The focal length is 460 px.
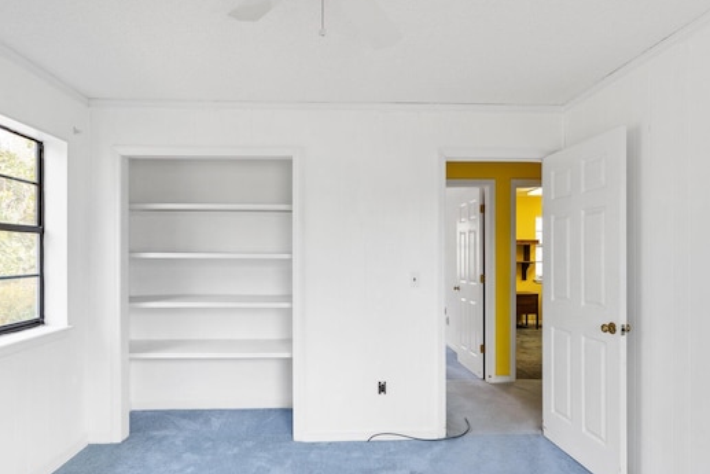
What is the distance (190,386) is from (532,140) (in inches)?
132

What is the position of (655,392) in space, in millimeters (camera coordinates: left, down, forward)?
(-1587, 821, 2418)

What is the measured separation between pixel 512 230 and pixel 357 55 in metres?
2.95

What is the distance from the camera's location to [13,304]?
267 cm

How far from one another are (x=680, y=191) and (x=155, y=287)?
145 inches

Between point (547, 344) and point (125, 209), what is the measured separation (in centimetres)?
318

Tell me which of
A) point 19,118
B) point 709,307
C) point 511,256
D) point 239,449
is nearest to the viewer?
point 709,307

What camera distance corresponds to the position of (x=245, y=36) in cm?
230

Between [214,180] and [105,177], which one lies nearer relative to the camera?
[105,177]

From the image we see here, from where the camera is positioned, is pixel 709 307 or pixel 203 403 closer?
pixel 709 307

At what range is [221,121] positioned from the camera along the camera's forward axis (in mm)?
3313

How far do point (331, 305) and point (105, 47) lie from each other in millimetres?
2060

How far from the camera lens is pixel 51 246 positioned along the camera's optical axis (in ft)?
9.70

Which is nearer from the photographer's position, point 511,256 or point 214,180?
point 214,180

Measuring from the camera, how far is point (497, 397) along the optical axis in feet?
13.7

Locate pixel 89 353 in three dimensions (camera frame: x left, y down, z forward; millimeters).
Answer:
(1871, 826, 3212)

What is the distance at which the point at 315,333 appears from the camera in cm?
329

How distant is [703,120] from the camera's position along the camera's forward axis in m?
2.15

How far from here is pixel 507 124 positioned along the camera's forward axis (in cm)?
338

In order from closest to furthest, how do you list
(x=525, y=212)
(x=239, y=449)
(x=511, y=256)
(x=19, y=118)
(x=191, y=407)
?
(x=19, y=118)
(x=239, y=449)
(x=191, y=407)
(x=511, y=256)
(x=525, y=212)

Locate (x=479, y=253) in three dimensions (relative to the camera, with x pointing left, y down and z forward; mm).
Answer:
(-1336, 180, 4933)

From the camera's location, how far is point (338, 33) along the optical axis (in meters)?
2.28

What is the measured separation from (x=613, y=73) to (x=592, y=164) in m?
0.54
